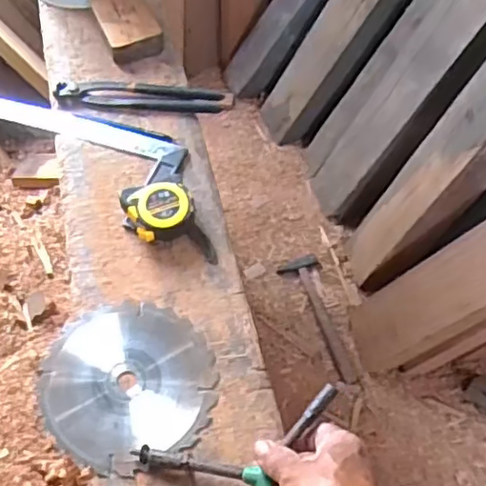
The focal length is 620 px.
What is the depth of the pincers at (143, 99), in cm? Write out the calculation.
Edges: (53, 91), (234, 102)
True size ≈ 23.4 cm
Size in pixels = √((234 − 53)² + (102 − 91)²) = 181 px
Depth = focal length × true size / size in pixels = 620 × 23.4 / 181 = 80.2 cm
